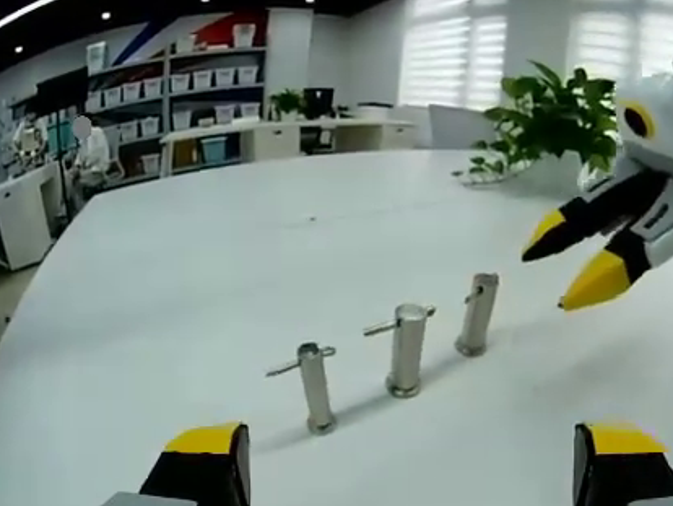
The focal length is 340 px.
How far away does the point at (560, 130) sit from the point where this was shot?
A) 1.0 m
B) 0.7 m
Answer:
B)
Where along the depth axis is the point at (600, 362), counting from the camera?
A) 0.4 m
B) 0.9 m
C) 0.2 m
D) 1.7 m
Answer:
C)
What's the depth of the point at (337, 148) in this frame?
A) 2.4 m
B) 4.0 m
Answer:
B)
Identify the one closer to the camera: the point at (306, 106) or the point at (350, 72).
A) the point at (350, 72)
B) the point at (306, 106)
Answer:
B)
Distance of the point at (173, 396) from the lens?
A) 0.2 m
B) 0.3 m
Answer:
A)
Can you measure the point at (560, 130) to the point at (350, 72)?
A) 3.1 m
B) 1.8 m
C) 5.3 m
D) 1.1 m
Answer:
C)
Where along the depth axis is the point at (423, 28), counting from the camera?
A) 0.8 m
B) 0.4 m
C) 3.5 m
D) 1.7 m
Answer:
C)
